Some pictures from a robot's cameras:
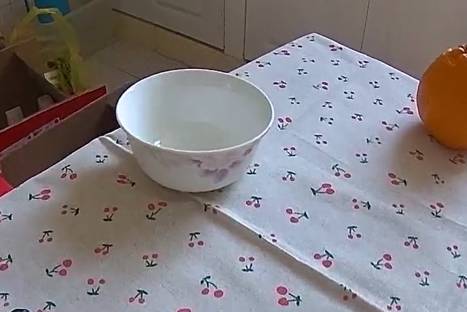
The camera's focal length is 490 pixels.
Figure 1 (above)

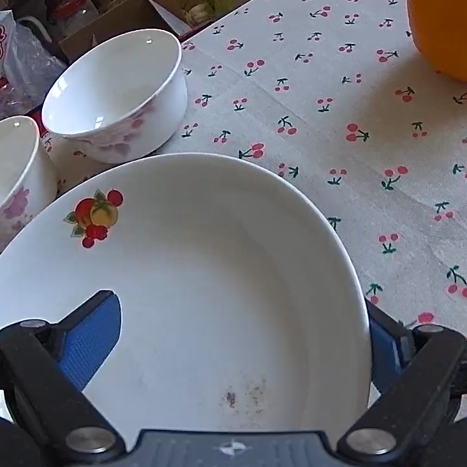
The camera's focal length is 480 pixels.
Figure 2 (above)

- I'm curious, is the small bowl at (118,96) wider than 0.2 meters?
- no
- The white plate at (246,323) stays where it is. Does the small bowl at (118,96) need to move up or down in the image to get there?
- down
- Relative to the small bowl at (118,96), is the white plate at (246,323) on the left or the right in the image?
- right
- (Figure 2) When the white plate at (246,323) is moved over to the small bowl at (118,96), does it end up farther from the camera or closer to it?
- farther
